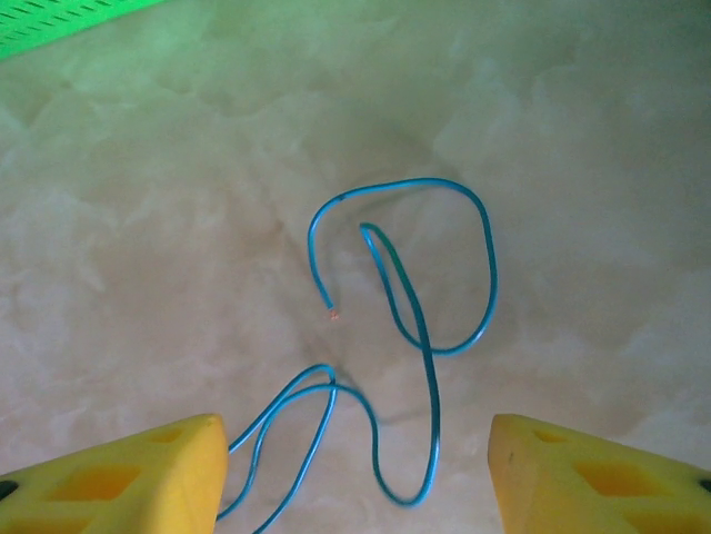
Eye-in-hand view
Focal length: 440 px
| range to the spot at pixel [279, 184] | 15.3 cm. |
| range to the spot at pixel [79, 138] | 18.9 cm. |
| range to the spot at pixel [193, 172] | 16.6 cm. |
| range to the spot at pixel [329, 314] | 14.4 cm. |
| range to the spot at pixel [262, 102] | 15.8 cm. |
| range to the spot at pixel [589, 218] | 12.0 cm. |
